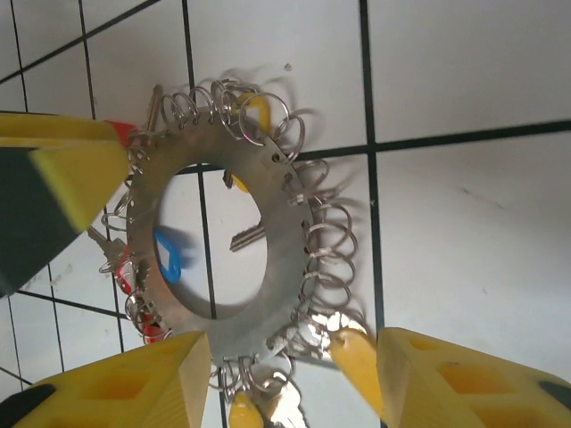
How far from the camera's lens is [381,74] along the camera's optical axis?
0.140m

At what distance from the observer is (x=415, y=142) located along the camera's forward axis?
0.448ft

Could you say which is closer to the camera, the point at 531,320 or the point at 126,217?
the point at 531,320

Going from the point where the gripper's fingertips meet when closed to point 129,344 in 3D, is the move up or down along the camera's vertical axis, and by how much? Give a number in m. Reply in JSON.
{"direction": "down", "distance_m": 0.059}

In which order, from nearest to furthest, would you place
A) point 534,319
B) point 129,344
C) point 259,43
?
point 534,319
point 259,43
point 129,344

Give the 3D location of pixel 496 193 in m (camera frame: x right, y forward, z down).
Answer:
(0.075, 0.124, -0.008)

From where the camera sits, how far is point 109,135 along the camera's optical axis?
19.6cm

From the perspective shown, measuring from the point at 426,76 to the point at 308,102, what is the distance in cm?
5.1

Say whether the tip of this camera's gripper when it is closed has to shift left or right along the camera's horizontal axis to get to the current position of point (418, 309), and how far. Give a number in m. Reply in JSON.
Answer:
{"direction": "right", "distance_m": 0.053}

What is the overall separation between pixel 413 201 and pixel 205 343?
9.5 cm

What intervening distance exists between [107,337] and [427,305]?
0.800 feet

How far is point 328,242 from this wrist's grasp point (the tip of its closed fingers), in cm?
7.4

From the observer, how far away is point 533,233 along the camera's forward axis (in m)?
0.120

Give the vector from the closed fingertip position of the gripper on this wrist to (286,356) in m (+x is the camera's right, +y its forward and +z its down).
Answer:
(-0.001, 0.089, 0.037)

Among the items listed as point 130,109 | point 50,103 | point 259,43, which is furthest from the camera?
point 50,103

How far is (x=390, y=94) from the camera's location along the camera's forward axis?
0.139m

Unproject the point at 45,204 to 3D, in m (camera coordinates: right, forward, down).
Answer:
(-0.087, 0.127, -0.005)

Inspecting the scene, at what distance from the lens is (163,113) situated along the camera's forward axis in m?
0.210

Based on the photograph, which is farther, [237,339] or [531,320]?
[237,339]

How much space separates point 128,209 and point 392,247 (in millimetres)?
174

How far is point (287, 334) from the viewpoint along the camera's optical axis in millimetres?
180

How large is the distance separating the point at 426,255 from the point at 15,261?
156mm

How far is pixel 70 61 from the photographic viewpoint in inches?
10.11

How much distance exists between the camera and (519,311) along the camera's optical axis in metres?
0.125

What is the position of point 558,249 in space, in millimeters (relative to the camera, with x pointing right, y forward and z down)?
(91, 116, 10)

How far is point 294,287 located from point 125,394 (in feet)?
0.358

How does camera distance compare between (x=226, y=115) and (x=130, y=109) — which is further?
(x=130, y=109)
